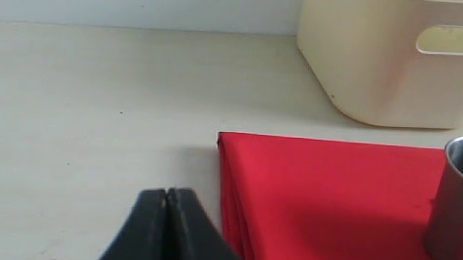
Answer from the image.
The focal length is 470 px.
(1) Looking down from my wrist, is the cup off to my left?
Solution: no
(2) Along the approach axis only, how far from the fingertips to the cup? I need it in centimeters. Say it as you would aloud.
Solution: fifteen centimetres
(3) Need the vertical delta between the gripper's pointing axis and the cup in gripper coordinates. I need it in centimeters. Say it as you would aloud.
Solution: down: twelve centimetres
